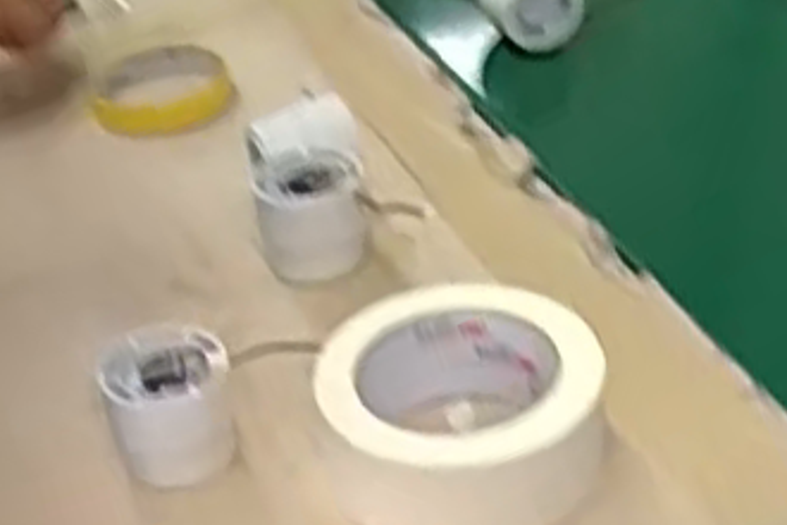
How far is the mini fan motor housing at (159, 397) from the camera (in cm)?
58.8
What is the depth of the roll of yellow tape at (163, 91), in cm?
85.8
